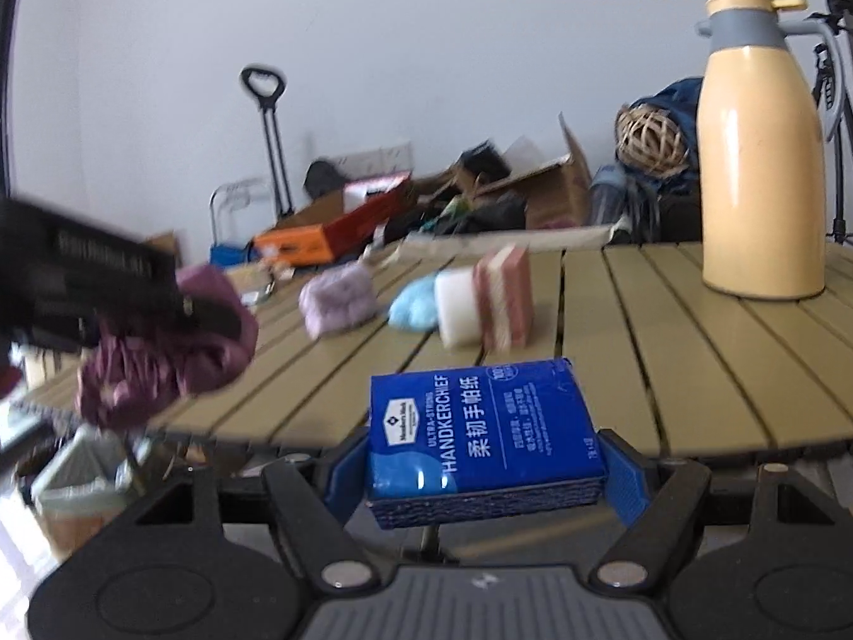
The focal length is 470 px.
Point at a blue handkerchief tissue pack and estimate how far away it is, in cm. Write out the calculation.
Location: (481, 432)
Edges: (367, 454), (596, 432)
Size in pixels = √((596 − 367)² + (454 − 432)²) = 230 px
Real size ≈ 6.2 cm
Distance = focal length × real size ÷ size in pixels = 470 × 6.2 ÷ 230 = 12.7 cm
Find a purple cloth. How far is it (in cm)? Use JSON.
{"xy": [164, 357], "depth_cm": 17.4}
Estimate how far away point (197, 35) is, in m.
1.224
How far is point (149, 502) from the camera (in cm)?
6.5
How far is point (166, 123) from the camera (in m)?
1.343
